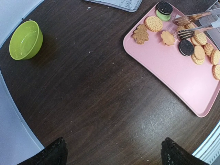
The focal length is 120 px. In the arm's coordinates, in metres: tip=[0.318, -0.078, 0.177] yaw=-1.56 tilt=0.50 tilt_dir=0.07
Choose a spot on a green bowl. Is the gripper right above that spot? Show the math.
Green bowl: pixel (25, 39)
Going straight down, the gripper lands at: (116, 114)
Offset right in the image ~ -0.268 m
Offset up in the image ~ 0.203 m
Image right, in the arm's axes = (cos(yaw), sin(yaw)) = (cos(-1.56), sin(-1.56)) = (0.011, -1.000)
Image up, in the arm's axes = (-sin(yaw), cos(yaw)) = (1.000, 0.011)
Move = offset right * image right + offset up * image up = -0.268 * (0.011, -1.000) + 0.203 * (1.000, 0.011) = (0.200, 0.270) m
Goal = tip + move = (0.318, -0.078) + (0.200, 0.270) = (0.518, 0.192) m
Length of the move = sqrt(0.200**2 + 0.270**2) = 0.336 m
Lined up (within 0.02 m)? 0.336 >= 0.02, so no
